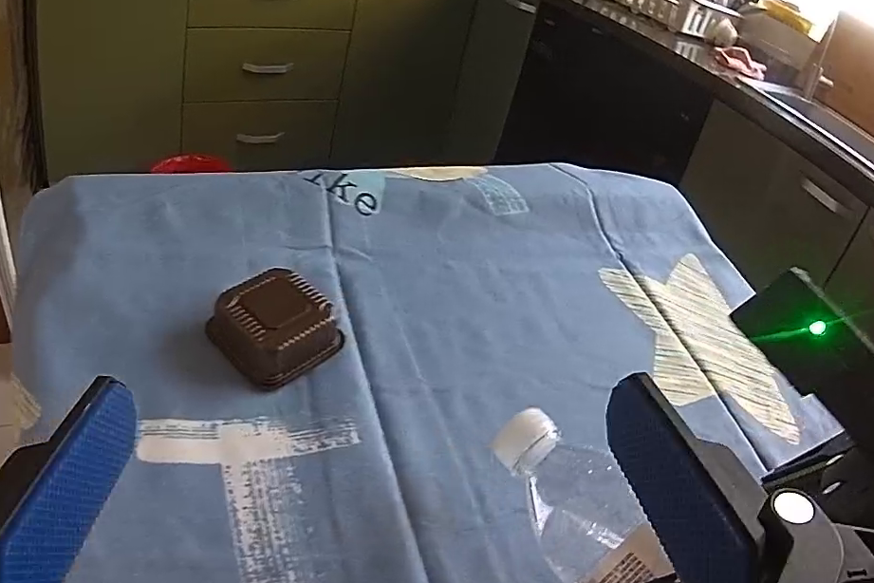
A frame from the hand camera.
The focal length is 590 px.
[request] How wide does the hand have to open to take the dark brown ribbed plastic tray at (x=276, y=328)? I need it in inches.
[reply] roughly 2.7 inches
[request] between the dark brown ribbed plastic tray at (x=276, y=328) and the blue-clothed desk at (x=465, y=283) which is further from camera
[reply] the blue-clothed desk
